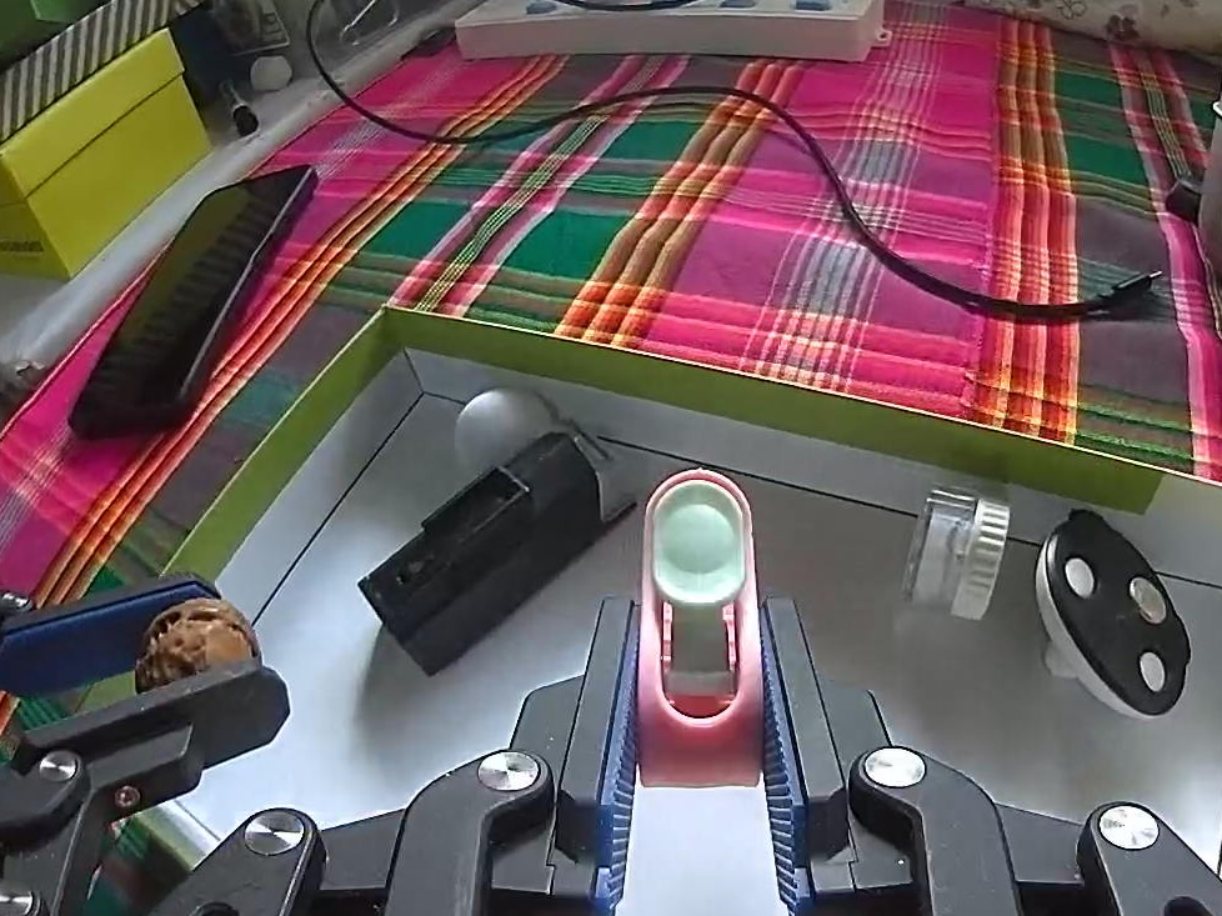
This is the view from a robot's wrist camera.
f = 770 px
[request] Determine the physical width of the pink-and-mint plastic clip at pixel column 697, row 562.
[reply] About 1.7 cm, judging by the image.
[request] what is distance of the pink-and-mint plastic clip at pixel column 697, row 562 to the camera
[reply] Close to 11.4 cm.
